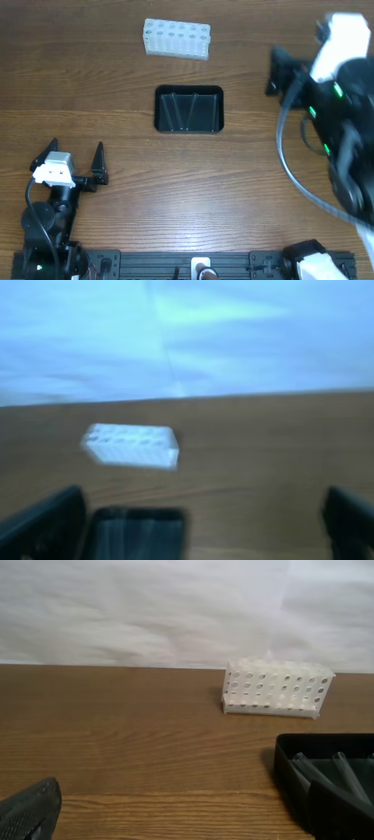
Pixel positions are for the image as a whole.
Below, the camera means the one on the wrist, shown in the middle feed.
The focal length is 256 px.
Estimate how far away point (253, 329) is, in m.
0.530
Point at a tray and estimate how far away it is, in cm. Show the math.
Pixel: (139, 515)
Edges: (88, 533), (186, 533)
Apparent span = 186 - 88 = 98 px
Physical span ≈ 19.3 cm
Distance = focal length · physical span / apparent span = 256 · 19.3 / 98 = 50.4 cm
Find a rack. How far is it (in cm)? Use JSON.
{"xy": [131, 445], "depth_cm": 52.4}
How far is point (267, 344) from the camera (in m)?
0.557
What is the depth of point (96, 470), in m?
0.592
